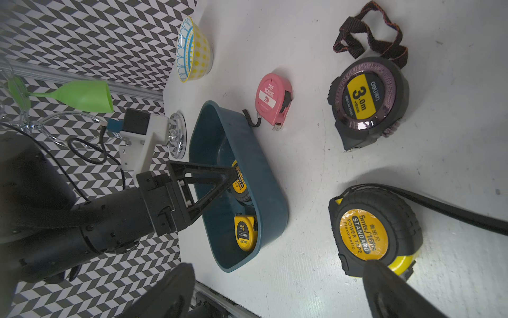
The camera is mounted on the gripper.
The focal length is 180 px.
Q1. Is the yellow label near column 364, row 234 leftward or rightward of the gripper?
A1. Right

Q2. How much reach is still needed along the approach axis to get level with the yellow label near column 364, row 234, in centimeters?
A2. Roughly 4.6 centimeters

Q3. To get the tool pointing straight at the small pink tape measure near column 274, row 94, which way do I go and by how much, in centimeters?
A3. Right by 0.8 centimeters, up by 6.1 centimeters

Q4. Distance from the jaw tips to the small pink tape measure near column 274, row 94 along the approach axis, in centimeters?
A4. Roughly 18.4 centimeters

